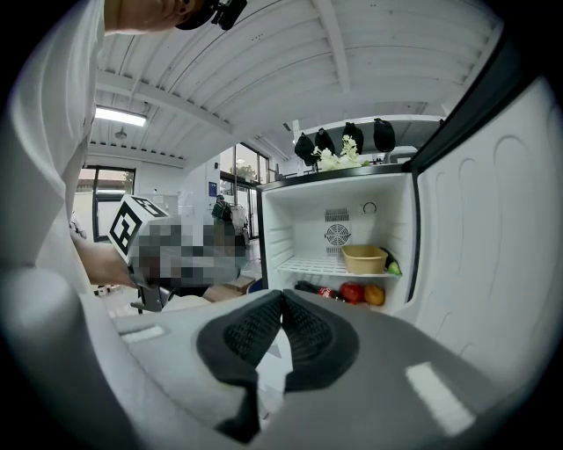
Input: depth from camera for the red fruit at pixel <353, 292>
I need it in centimetres. Tell me briefly.
Output: The red fruit at pixel <353, 292> appears at a camera distance of 40.9cm.
Input: depth from camera for the orange fruit at pixel <374, 293>
I need it in centimetres. Tell me briefly.
Output: The orange fruit at pixel <374, 293> appears at a camera distance of 37.2cm.
Input: depth from camera for the point at <164, 184>
I need it in centimetres. Tell me briefly.
Output: The point at <164, 184> appears at a camera distance of 263.7cm.
Input: depth from camera for the point at <233, 159>
I need it in centimetres. Tell me briefly.
Output: The point at <233, 159> appears at a camera distance of 474.0cm.
Input: depth from camera for the point at <308, 261>
I need it in centimetres. Tell me briefly.
Output: The point at <308, 261> appears at a camera distance of 48.0cm.
Input: depth from camera for the point at <252, 127>
I need it in centimetres. Tell me briefly.
Output: The point at <252, 127> appears at a camera distance of 196.2cm.
